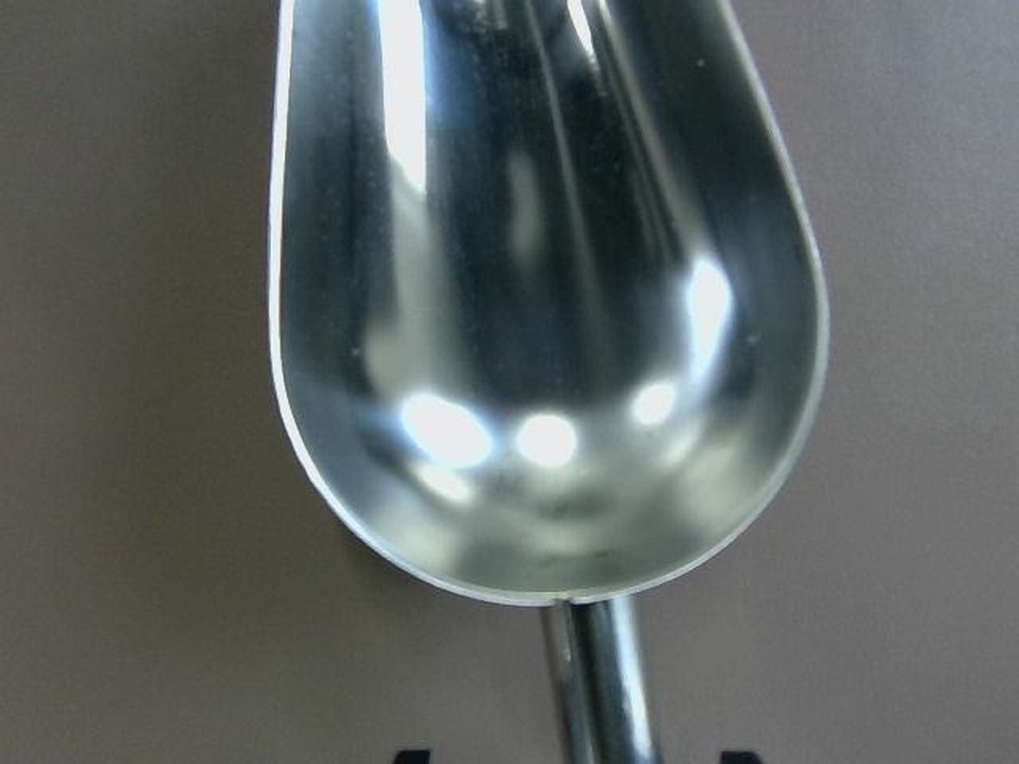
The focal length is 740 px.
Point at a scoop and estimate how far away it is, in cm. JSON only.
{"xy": [550, 309], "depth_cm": 15.3}
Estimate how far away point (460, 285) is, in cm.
15.1
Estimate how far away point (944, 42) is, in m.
0.164
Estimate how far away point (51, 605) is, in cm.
17.8
